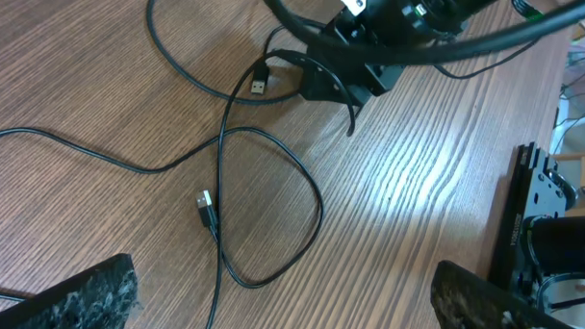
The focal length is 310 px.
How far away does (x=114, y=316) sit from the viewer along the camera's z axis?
0.084 metres

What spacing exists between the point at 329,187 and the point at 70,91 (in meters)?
0.234

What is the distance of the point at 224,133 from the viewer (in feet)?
0.911

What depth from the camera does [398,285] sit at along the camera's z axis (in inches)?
12.36

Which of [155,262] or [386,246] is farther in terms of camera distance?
[386,246]

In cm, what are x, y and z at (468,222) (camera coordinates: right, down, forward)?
(20.9, 6.9, 37.4)

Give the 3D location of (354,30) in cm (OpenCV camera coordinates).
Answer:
(4.5, -9.8, 22.7)

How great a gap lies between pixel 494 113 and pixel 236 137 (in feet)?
1.247

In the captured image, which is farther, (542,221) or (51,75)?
(542,221)

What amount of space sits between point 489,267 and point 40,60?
19.37 inches

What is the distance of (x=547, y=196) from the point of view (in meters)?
0.407

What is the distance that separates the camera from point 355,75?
24.1 cm

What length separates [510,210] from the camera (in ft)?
1.308

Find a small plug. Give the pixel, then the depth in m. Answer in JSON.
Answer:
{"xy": [206, 212], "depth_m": 0.248}

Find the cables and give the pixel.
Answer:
(318, 209)

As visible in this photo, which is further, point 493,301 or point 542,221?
point 542,221

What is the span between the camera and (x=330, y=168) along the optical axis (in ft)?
1.030

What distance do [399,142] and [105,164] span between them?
295 millimetres

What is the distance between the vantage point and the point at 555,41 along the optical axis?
22.64 inches
